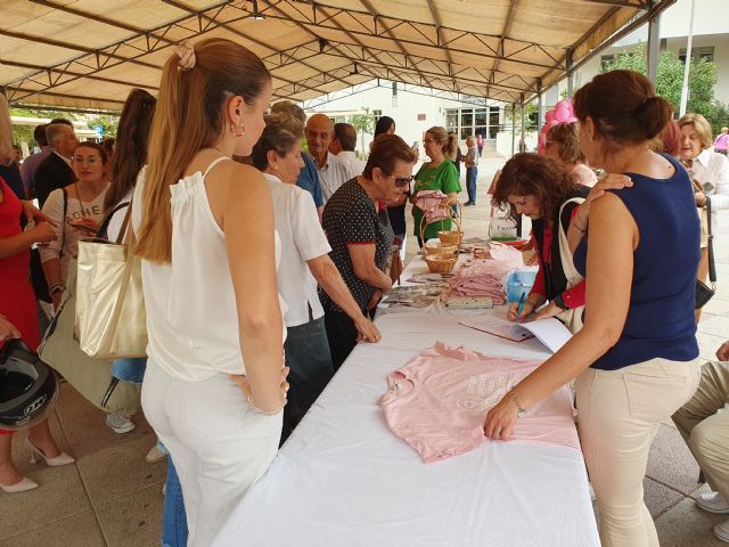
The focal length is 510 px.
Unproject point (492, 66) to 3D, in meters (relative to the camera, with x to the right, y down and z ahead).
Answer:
(2.93, -4.73, 11.70)

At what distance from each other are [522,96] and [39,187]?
14825 millimetres

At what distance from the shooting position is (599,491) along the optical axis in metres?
1.29

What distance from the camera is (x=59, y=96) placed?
10.9 meters

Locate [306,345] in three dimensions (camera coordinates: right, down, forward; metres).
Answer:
(-0.20, 0.26, 1.81)

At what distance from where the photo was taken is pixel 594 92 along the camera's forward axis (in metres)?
1.25

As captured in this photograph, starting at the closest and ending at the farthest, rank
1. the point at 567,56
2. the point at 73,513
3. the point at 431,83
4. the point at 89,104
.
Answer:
1. the point at 73,513
2. the point at 567,56
3. the point at 89,104
4. the point at 431,83

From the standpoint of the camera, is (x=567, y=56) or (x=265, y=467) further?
(x=567, y=56)

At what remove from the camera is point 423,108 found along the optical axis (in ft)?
105

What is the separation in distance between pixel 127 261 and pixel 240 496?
2.01 feet

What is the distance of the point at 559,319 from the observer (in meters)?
1.92

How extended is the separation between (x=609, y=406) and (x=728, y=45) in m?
30.2

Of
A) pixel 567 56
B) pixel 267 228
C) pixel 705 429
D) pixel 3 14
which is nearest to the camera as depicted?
pixel 267 228

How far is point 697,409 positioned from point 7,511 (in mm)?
2853

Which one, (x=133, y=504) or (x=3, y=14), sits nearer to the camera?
(x=133, y=504)

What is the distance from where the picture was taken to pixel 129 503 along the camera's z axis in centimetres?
221

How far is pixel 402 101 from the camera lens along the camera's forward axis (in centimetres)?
3200

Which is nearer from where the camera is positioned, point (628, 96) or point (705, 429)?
point (628, 96)

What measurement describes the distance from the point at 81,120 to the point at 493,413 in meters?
26.9

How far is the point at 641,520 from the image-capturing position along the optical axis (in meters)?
1.29

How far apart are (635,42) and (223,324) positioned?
29243mm

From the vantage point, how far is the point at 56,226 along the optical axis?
2.70 meters

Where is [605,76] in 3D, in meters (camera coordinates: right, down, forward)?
(0.60, -0.49, 1.26)
